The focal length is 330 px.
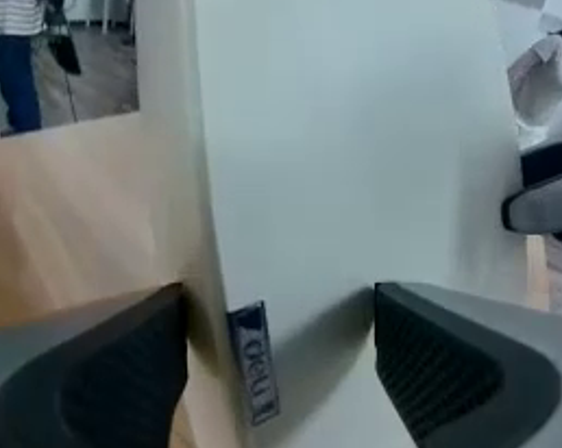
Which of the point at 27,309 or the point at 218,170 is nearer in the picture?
the point at 218,170

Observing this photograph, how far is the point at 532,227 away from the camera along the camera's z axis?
0.568 feet

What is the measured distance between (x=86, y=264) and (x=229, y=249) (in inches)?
11.54

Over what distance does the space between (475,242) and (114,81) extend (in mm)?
3323

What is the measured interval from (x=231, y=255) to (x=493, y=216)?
162 millimetres

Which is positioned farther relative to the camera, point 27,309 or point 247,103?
point 27,309

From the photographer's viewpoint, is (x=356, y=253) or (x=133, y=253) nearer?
(x=356, y=253)

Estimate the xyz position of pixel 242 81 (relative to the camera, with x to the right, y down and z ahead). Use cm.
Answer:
(-1.2, -4.4, 9.4)

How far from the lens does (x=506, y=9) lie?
185.4 centimetres

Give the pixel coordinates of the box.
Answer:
(323,101)

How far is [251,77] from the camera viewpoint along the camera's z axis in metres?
0.095

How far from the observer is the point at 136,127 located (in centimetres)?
58.4

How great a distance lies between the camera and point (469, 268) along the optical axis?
17.3 centimetres

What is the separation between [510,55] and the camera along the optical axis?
200.8 centimetres

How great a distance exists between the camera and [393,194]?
0.440 feet

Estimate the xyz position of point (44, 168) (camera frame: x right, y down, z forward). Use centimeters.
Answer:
(-35.2, -6.4, 42.4)

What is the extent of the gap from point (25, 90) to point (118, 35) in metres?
3.656

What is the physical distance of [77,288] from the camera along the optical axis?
30.7 centimetres
